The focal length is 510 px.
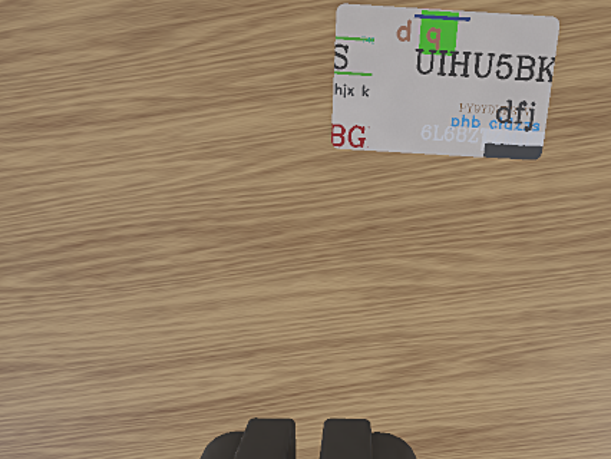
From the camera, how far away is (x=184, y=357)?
9.35 inches

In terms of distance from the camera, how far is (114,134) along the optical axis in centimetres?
22.4

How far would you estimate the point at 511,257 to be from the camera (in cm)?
21.2

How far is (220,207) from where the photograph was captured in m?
0.224

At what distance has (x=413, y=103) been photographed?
0.677ft

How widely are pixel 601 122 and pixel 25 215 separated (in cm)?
24.2

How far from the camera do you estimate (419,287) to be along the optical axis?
21.9 centimetres

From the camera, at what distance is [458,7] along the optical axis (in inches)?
7.84

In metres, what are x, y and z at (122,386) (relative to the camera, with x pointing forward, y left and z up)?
(0.243, 0.083, -0.073)

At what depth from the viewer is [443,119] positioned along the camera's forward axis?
0.206m

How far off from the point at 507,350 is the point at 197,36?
0.184m

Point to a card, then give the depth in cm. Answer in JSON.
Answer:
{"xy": [442, 81], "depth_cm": 20.3}

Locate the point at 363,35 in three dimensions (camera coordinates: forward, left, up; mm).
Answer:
(204, -23, 75)
